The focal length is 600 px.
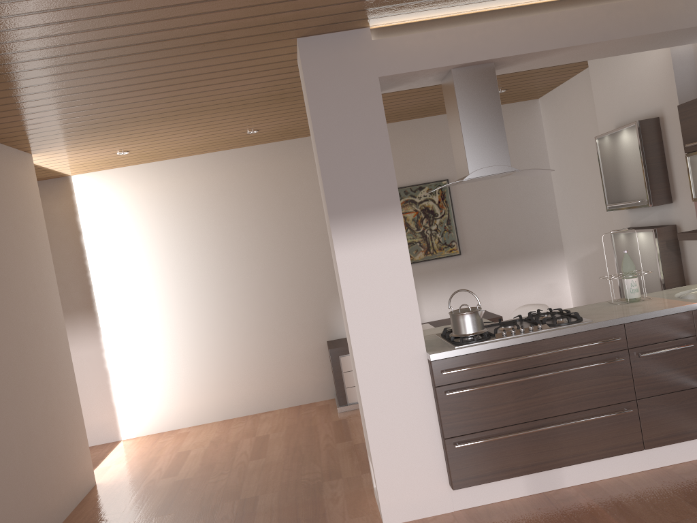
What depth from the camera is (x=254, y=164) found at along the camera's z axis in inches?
242

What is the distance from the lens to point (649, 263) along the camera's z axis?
170 inches

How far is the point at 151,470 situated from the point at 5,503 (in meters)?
1.52

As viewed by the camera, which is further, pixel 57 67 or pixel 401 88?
pixel 401 88

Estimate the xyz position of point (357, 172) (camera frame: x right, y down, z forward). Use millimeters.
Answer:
(50, -482, 3275)

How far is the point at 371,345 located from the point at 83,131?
8.90 feet

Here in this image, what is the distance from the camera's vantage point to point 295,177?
20.2 feet

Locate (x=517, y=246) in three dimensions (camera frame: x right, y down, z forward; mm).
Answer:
(1784, -162, 6366)

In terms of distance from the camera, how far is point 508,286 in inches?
251

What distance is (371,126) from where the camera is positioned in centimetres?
328

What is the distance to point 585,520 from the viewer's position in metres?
3.02

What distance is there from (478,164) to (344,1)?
1.15m

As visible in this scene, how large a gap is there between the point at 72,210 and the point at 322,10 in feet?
13.5

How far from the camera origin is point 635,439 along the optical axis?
3348 millimetres

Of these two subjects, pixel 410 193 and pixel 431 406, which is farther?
pixel 410 193

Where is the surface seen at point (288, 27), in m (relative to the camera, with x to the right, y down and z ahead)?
(-0.30, -1.18, 3.06)

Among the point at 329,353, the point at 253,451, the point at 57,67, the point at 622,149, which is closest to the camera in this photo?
the point at 57,67

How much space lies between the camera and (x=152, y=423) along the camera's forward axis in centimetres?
612

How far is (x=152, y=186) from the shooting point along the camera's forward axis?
606cm

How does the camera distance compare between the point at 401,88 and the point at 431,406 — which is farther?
the point at 401,88

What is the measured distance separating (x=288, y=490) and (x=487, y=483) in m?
1.44

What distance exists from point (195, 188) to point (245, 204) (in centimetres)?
52

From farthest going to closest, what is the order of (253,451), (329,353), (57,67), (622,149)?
(329,353) → (253,451) → (622,149) → (57,67)
